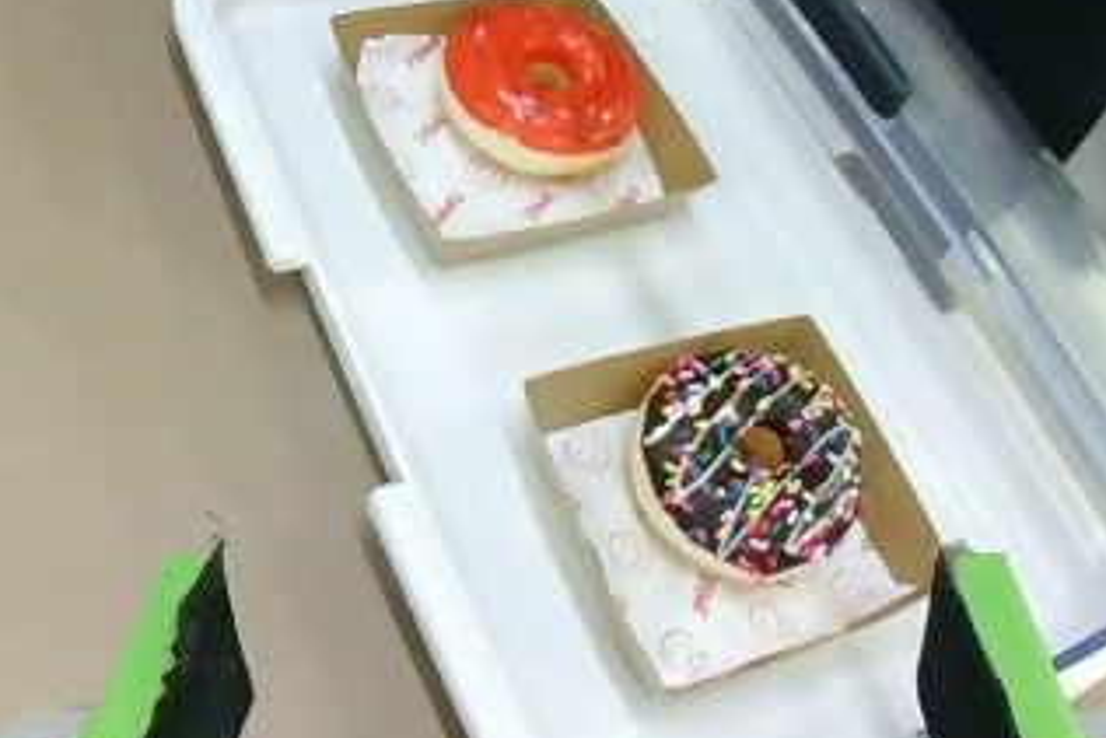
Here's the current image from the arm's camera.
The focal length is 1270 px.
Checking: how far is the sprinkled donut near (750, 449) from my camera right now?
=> 18.6in
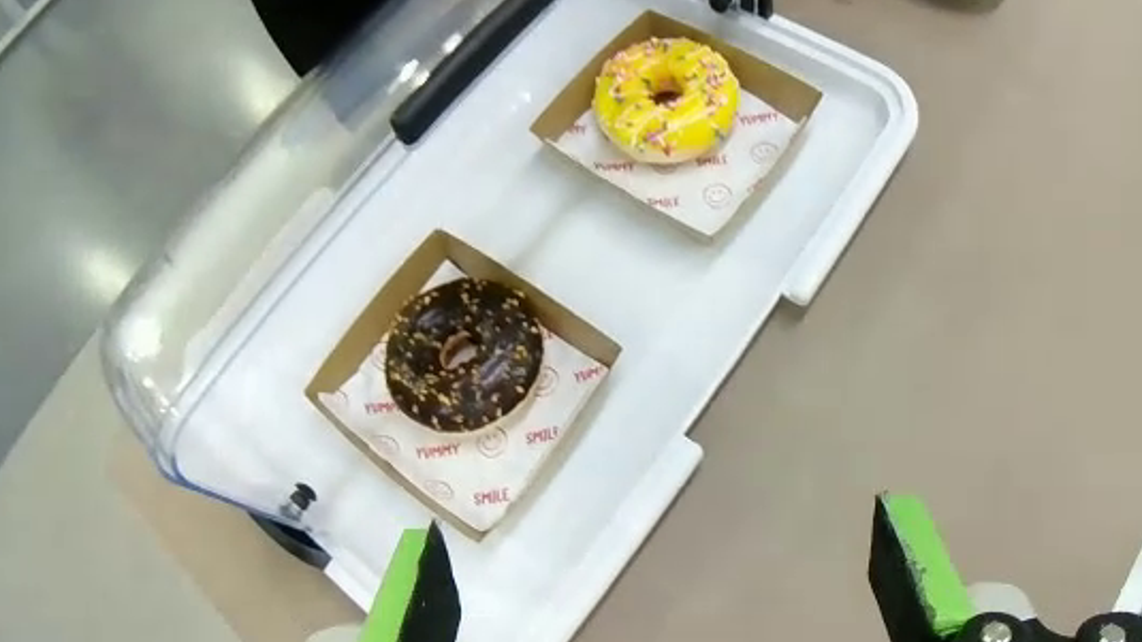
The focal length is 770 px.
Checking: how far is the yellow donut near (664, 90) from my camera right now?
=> 19.9in
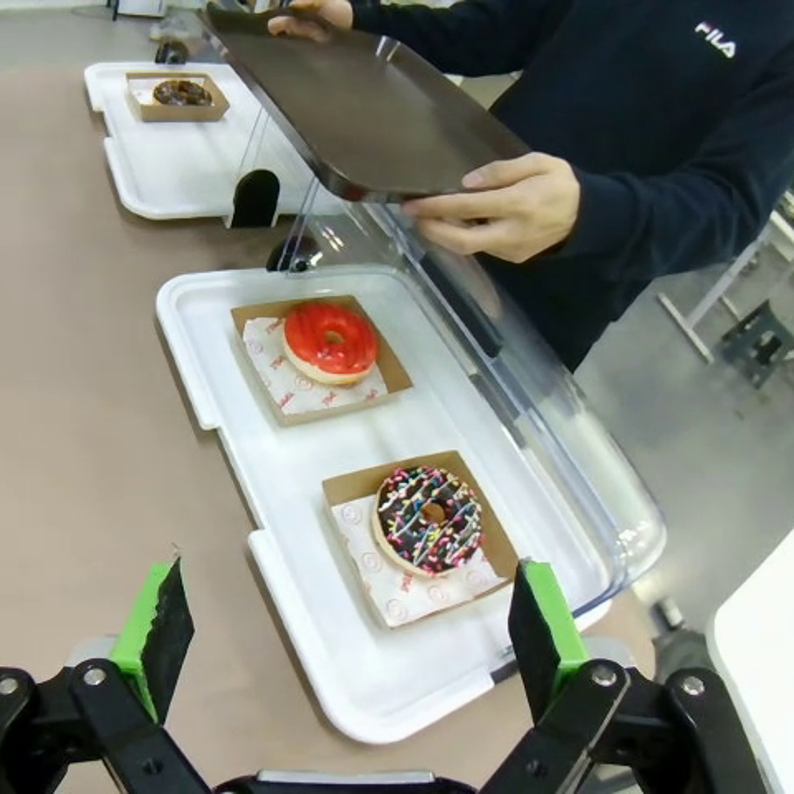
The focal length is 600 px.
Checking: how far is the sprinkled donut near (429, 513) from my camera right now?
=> 18.7in
